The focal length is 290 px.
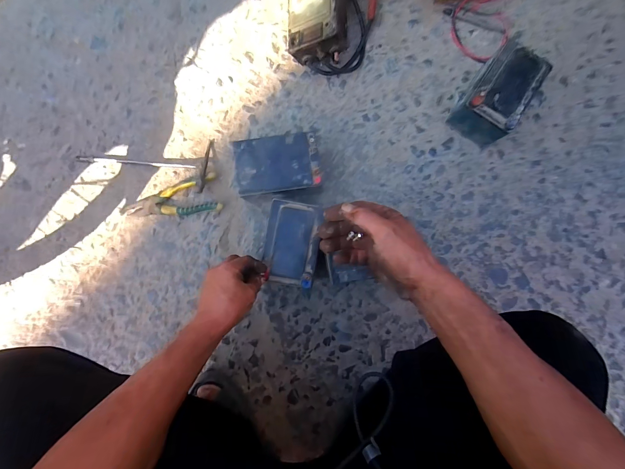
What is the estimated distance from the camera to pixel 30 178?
61.1 centimetres

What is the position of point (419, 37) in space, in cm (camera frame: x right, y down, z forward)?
(22.8, -41.8, 61.5)

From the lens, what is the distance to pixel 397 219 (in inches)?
12.53

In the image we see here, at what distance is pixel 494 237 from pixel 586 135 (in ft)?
0.932

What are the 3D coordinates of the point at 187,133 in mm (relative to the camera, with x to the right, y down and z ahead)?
(-263, -212, 607)

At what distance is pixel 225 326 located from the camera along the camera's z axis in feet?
1.263

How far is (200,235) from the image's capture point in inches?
23.71

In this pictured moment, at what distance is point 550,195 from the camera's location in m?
0.613

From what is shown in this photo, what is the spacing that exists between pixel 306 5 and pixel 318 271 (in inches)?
19.75

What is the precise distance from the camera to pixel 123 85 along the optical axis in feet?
2.026

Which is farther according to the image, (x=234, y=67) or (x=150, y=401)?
(x=234, y=67)

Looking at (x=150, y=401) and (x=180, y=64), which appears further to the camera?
(x=180, y=64)

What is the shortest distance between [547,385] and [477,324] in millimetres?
72

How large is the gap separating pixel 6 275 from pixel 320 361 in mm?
681

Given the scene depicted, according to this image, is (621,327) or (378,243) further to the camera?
(621,327)

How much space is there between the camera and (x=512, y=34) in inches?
23.94

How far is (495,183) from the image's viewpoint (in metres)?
0.604

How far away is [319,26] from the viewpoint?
1.733 ft

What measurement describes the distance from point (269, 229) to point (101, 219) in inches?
15.02

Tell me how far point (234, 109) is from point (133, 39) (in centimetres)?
26.4

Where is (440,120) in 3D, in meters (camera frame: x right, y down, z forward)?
(0.270, -0.240, 0.611)
